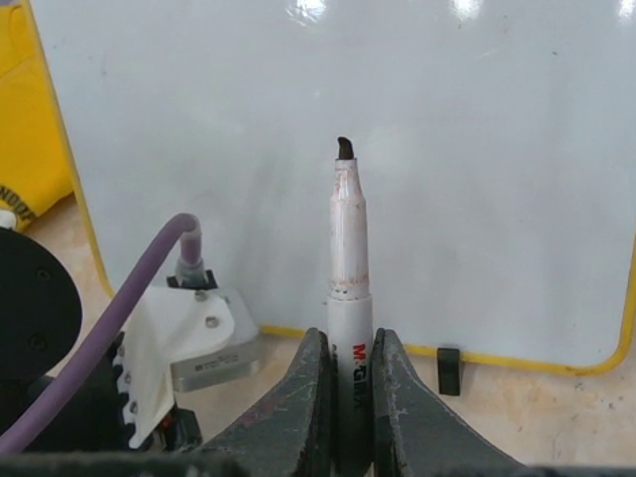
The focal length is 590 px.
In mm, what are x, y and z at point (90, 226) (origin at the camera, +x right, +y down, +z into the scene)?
(-153, -7, 414)

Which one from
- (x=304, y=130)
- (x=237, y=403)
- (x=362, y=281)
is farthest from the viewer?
(x=237, y=403)

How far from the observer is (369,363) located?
12.4cm

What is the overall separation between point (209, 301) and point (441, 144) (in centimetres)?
13.7

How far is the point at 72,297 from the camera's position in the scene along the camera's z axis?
0.22 m

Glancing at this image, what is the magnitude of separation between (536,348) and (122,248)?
275 mm

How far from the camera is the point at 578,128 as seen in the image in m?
0.26

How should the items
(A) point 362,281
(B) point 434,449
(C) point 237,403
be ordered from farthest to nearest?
(C) point 237,403 → (A) point 362,281 → (B) point 434,449

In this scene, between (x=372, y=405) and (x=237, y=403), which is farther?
(x=237, y=403)

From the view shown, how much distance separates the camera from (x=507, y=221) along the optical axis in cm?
29.6

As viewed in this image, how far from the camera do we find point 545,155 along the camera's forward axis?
0.903 feet

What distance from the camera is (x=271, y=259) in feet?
1.20

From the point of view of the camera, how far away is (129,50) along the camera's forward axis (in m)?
0.34

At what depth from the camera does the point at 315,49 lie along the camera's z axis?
30.1cm

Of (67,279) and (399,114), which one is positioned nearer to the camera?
(67,279)

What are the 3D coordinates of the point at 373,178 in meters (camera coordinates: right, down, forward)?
(0.031, -0.032, 0.317)

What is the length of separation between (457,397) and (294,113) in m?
0.20

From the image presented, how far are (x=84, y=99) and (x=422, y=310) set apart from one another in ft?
0.78

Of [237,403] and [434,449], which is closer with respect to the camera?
[434,449]

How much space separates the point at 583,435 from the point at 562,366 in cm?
4.5

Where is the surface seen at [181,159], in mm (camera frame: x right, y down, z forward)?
(-80, -47, 361)

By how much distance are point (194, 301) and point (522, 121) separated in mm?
175

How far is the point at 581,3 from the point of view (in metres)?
0.24
